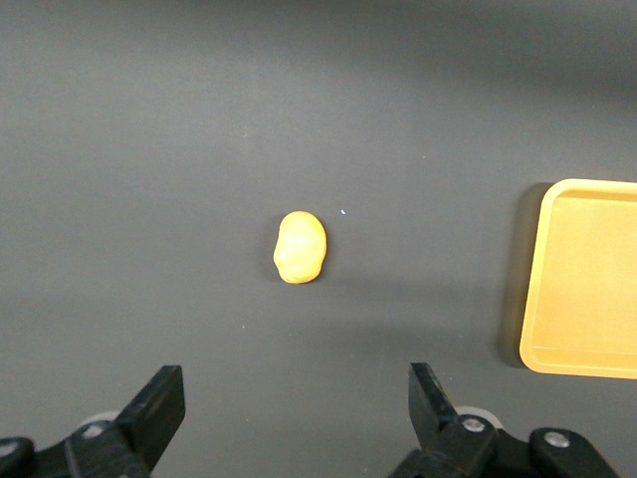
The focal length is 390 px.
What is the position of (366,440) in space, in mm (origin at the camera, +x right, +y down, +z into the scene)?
(67, 292, 568)

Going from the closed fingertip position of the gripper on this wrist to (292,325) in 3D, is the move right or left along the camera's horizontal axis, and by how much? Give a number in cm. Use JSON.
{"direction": "left", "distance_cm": 3.1}

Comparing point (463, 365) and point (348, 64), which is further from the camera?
point (463, 365)

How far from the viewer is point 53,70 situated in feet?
1.635

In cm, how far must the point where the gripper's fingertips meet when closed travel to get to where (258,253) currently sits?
37.8

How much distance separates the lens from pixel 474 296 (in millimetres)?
534

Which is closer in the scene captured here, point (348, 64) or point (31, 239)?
point (348, 64)

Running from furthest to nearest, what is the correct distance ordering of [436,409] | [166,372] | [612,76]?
1. [612,76]
2. [166,372]
3. [436,409]

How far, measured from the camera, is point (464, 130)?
0.502m

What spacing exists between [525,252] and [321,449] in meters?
0.407

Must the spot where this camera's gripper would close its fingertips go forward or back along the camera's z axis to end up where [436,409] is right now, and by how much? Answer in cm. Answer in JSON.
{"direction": "back", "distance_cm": 4.9}

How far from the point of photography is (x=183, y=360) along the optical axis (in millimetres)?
554

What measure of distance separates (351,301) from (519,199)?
10.37 inches

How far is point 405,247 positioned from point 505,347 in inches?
8.02

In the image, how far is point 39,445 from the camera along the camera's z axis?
0.576 m

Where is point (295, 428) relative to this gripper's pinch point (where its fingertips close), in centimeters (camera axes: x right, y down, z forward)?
(-2.9, 21.1, 40.2)

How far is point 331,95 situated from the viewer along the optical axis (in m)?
0.498

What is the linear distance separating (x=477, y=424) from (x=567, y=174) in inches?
20.24

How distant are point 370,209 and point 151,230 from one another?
11.82 inches

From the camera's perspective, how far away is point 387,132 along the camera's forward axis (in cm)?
50.4

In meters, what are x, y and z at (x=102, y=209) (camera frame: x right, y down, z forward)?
(-0.300, -0.046, 0.523)

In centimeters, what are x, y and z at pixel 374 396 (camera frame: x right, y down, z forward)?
(7.7, 22.3, 55.8)

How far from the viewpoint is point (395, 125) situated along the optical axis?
0.503 m

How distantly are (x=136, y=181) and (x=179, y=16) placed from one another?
0.719ft

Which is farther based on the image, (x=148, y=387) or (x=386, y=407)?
(x=386, y=407)

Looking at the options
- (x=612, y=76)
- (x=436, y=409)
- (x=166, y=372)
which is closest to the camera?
(x=436, y=409)

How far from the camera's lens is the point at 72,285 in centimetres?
54.0
